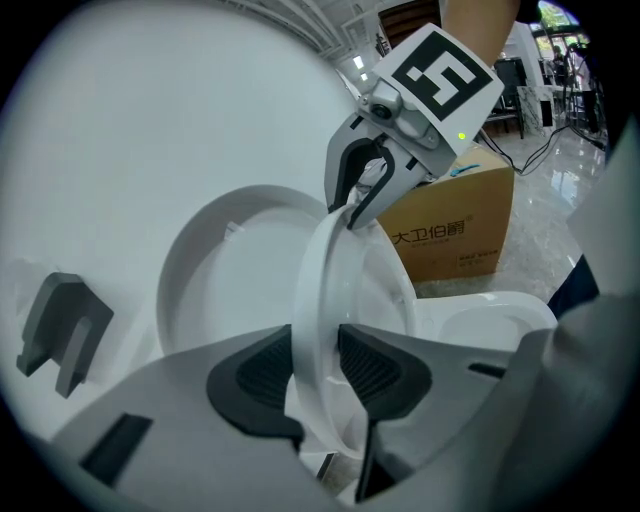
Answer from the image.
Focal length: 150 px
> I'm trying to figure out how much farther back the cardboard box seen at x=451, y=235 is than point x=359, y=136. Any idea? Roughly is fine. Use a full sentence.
The additional distance from the camera to the cardboard box seen at x=451, y=235, beyond point x=359, y=136, is 45 cm.
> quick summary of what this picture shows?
A wrist-view fisheye shot of two grippers, one with a black-and-white marker on it, holding a white round dish near white surfaces, with a brown cardboard box on a shiny floor behind.
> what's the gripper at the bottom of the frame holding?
a white round dish
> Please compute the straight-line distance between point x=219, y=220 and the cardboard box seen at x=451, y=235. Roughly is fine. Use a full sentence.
Taking depth into account, point x=219, y=220 and the cardboard box seen at x=451, y=235 are 84 cm apart.
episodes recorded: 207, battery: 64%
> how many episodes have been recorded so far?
207 episodes
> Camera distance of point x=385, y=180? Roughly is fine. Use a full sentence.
Point x=385, y=180 is at a depth of 13 cm.
